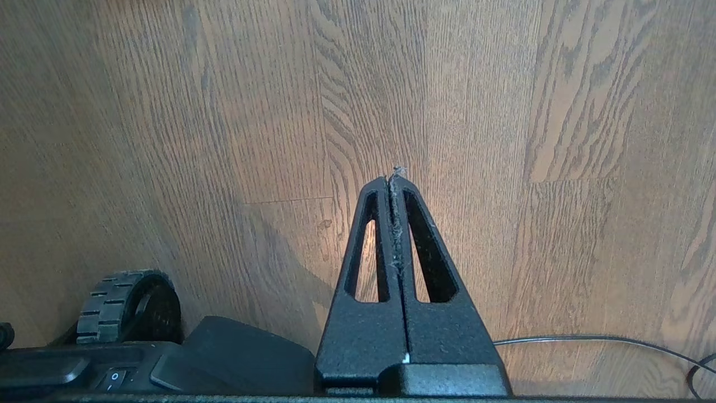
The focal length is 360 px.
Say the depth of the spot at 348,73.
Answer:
approximately 41.9 centimetres
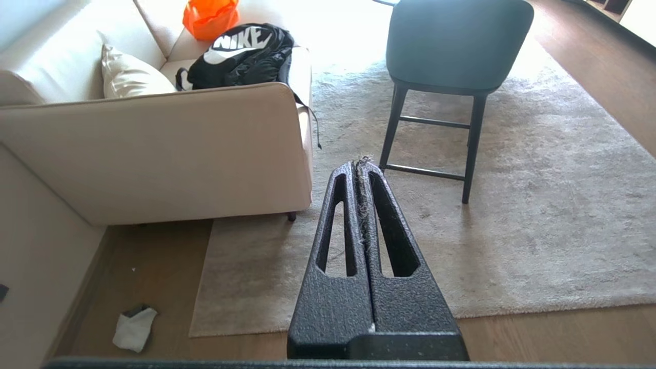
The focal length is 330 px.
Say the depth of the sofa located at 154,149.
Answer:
approximately 97.4 centimetres
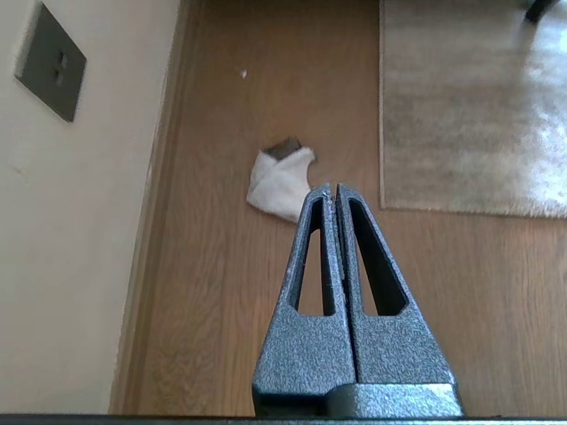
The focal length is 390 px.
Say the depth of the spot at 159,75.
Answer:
approximately 68.8 centimetres
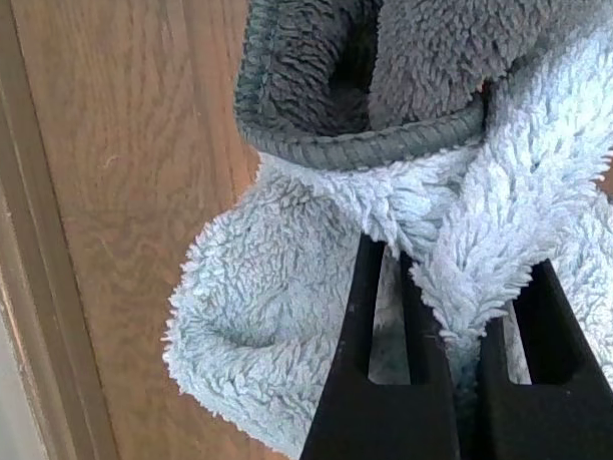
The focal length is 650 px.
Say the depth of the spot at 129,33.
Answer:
approximately 46.1 centimetres
